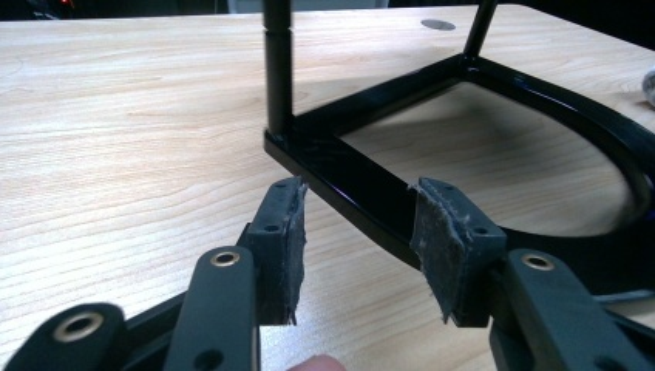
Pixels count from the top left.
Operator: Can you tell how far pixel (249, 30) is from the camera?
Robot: Roughly 40.4 cm from the viewpoint.
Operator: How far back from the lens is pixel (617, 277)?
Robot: Its depth is about 13.9 cm.
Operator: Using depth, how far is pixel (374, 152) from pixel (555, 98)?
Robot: That's roughly 18.4 cm.
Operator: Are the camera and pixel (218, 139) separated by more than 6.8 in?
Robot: Yes.
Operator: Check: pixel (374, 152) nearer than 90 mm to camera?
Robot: No.
